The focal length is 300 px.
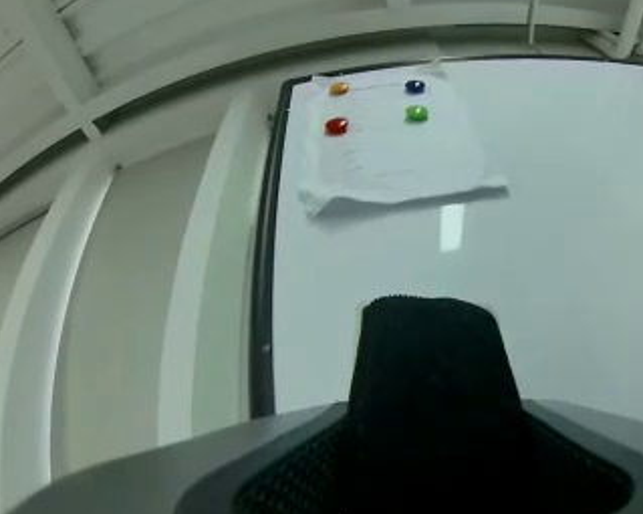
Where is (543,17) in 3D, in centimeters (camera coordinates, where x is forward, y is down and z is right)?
(101.5, -125.6, 98.6)

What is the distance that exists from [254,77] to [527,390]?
5.321 feet

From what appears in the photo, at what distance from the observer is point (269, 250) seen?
0.973ft

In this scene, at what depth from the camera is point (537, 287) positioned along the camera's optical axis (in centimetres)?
19.5

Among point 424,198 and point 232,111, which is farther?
point 232,111

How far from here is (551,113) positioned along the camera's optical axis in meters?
0.307

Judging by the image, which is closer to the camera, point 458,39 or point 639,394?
point 639,394

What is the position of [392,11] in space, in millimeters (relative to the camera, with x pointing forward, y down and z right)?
(1127, -1092, 227)

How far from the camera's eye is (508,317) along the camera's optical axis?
0.629 feet

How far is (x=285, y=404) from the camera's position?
0.215m

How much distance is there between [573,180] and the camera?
0.782ft

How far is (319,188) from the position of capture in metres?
0.315

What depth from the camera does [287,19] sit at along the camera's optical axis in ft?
4.132

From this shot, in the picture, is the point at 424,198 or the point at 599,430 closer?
the point at 599,430

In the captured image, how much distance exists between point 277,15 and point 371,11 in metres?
0.443

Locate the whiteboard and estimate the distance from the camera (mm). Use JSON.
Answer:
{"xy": [635, 252], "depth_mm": 174}

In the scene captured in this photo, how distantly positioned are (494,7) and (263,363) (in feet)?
5.559

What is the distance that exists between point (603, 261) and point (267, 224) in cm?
32.0

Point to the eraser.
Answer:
(436, 488)
